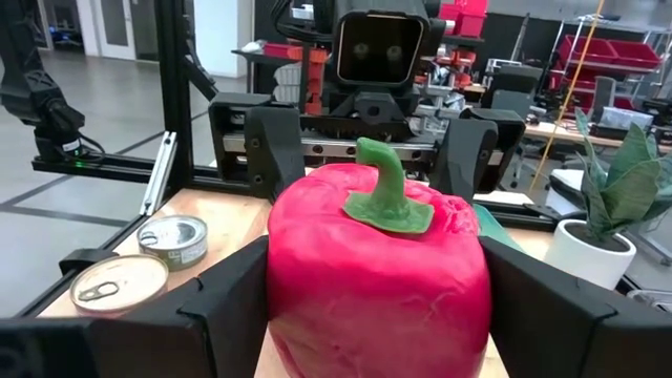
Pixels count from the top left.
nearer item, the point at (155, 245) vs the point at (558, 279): the point at (558, 279)
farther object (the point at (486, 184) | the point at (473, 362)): the point at (486, 184)
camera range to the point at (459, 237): 86mm
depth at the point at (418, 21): 178mm
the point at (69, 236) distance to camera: 1798mm
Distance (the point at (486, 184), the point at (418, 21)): 113mm
